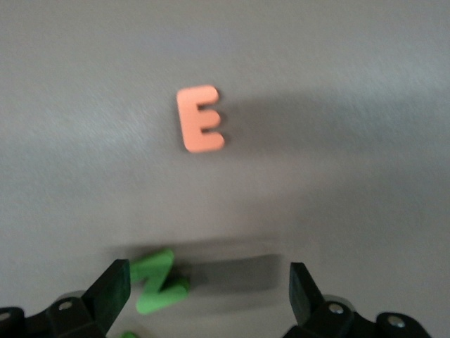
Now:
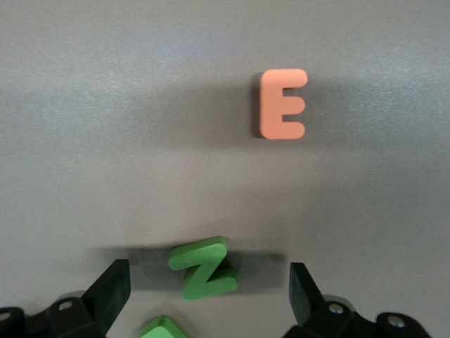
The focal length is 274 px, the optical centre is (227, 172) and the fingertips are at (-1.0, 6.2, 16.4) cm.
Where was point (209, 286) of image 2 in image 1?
[161, 297]
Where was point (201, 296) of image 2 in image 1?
[156, 308]
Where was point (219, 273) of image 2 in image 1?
[170, 284]
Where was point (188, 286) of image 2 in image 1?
[143, 299]
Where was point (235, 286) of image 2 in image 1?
[186, 296]
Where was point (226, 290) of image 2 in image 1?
[177, 300]
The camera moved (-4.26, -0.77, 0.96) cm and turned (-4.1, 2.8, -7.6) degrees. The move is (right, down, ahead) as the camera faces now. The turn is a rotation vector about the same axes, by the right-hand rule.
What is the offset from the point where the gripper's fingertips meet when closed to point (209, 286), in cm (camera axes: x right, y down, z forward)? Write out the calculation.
Match in image 1: (161, 297)
Lens distortion: small
With the camera's turn undone = (161, 297) rotated by (4.1, -2.8, 7.6) degrees = (134, 265)
Disparity in x = 134 - 209 = -75 px
Pixels from centre = 134 - 227 = -93 px
Depth = (focal length · move right - pixels from centre · move ahead) / disparity = (274 · (-4.26) - (-93) · 0.96) / (-75) = (-1167.24 - (-89.28)) / (-75) = -1077.96 / (-75) = 14.4 cm
Right of the camera = (x - centre x) · depth / focal length = (209 - 227) · 14.4 / 274 = -0.9 cm
Down from the camera = (y - centre y) · depth / focal length = (286 - 172) · 14.4 / 274 = 6.0 cm
From the fingertips = (right, down, depth) - fingertips = (-0.9, 6.0, 14.4) - (-1.0, 6.2, 16.4) = (0.1, -0.2, -2.0) cm
Between the fingers? yes
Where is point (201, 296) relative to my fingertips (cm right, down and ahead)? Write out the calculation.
Match in image 1: (156, 308)
Lens distortion: small
With the camera's turn undone = (156, 308) rotated by (4.1, -2.8, 7.6) degrees = (128, 275)
Disparity in x = 128 - 201 = -73 px
Pixels from centre = 128 - 227 = -99 px
Depth = (focal length · move right - pixels from centre · move ahead) / disparity = (274 · (-4.26) - (-99) · 0.96) / (-73) = (-1167.24 - (-95.04)) / (-73) = -1072.2 / (-73) = 14.7 cm
Right of the camera = (x - centre x) · depth / focal length = (201 - 227) · 14.7 / 274 = -1.4 cm
Down from the camera = (y - centre y) · depth / focal length = (296 - 172) · 14.7 / 274 = 6.7 cm
From the fingertips = (right, down, depth) - fingertips = (-1.4, 6.7, 14.7) - (-1.0, 6.2, 16.4) = (-0.4, 0.5, -1.7) cm
Between the fingers? yes
